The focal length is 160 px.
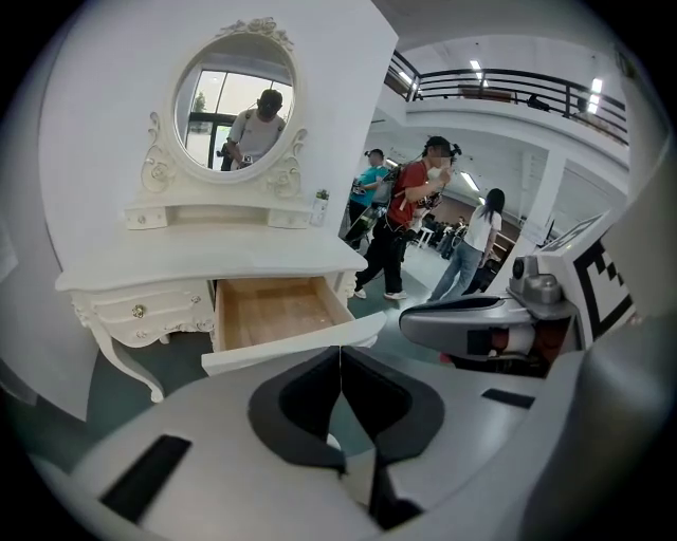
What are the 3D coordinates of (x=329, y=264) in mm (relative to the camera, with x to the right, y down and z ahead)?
(-28, -20, 476)

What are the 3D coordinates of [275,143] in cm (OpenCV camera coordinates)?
(-25.6, -52.1, 51.6)

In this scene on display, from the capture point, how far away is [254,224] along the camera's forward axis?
1.922 ft

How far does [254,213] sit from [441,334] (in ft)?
2.350

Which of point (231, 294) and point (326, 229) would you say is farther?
point (326, 229)

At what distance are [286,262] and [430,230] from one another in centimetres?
509.1

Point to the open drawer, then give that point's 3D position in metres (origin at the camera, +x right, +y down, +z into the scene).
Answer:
(276, 314), at (-0.176, 0.122, 0.424)

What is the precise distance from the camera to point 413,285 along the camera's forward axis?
2.322 m

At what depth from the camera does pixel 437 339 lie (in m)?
0.103

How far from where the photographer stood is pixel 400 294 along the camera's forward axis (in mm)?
1896

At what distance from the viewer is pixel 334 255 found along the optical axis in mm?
543

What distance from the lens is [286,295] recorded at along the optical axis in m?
0.500

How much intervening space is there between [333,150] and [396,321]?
1.500m

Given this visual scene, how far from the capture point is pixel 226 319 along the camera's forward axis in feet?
1.154

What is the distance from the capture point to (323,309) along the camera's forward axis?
1.636 feet

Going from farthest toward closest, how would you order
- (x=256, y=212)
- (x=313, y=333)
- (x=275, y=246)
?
1. (x=256, y=212)
2. (x=275, y=246)
3. (x=313, y=333)

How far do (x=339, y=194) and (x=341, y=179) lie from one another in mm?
85

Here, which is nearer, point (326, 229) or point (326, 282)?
point (326, 282)
